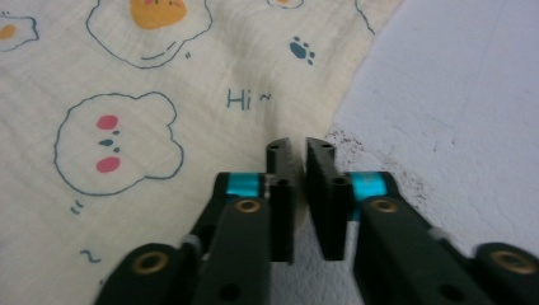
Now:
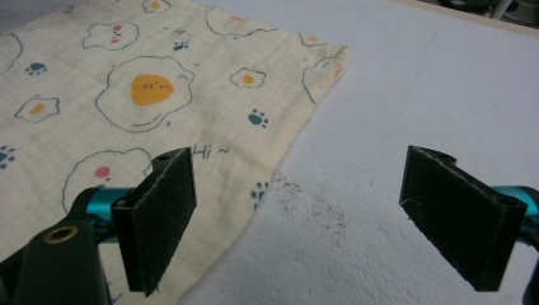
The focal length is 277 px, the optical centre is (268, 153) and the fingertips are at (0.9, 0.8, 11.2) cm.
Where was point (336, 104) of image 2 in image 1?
[401, 35]
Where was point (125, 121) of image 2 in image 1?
[130, 52]
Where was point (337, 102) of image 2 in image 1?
[402, 32]
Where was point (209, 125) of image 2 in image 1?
[241, 58]
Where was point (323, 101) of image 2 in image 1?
[384, 29]
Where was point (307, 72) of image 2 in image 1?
out of view
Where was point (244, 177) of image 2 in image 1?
[293, 131]
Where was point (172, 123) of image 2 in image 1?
[192, 56]
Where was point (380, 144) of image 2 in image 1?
[463, 90]
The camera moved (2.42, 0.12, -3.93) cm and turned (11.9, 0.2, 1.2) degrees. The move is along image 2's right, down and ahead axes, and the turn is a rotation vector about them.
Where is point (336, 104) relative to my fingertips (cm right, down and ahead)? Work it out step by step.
Match in image 1: (401, 35)
Lens distortion: small
Corrected for the turn = (401, 35) rotated by (-11.9, -0.2, -1.2) degrees = (390, 96)
Shift in x = 390 - 336 = 54 px
Pixels from centre = 390 - 268 = 122 px
Depth = (focal length · move right - pixels from centre · move ahead) / shift = (277 · 2.42 - 122 · (-3.93)) / 54 = (670.34 - (-479.46)) / 54 = 1149.8 / 54 = 21.3 cm
Right of the camera = (x - centre x) · depth / focal length = (336 - 268) · 21.3 / 277 = 5.2 cm
Down from the camera = (y - centre y) · depth / focal length = (104 - 153) · 21.3 / 277 = -3.8 cm
From the fingertips = (right, down, depth) - fingertips = (5.2, -3.8, 21.3) - (0.9, 0.8, 11.2) = (4.3, -4.6, 10.1) cm
Would the fingertips close on that exact spot? no
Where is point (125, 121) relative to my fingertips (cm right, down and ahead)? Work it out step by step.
Match in image 1: (130, 52)
Lens distortion: small
Corrected for the turn = (130, 52) rotated by (-11.9, -0.2, -1.2) degrees = (134, 116)
Shift in x = 134 - 125 = 9 px, too small to triangulate
Estimated depth ≈ 19.2 cm
Right of the camera = (x - centre x) · depth / focal length = (125 - 268) · 19.2 / 277 = -9.9 cm
Down from the camera = (y - centre y) · depth / focal length = (121 - 153) · 19.2 / 277 = -2.2 cm
From the fingertips = (right, down, depth) - fingertips = (-9.9, -2.2, 19.2) - (0.9, 0.8, 11.2) = (-10.8, -3.0, 8.0) cm
Would the fingertips close on that exact spot? no
